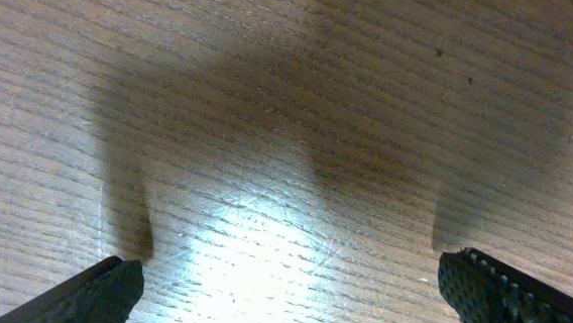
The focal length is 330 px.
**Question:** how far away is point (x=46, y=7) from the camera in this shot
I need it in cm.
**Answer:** 8.0 cm or so.

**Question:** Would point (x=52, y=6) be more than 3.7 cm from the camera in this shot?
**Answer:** Yes.

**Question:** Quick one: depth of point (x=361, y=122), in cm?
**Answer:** It's 9.2 cm away.

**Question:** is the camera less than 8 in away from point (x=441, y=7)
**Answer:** Yes.

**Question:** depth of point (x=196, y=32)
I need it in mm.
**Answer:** Looks like 83 mm.

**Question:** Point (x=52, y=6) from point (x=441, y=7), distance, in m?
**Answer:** My estimate is 0.098 m.

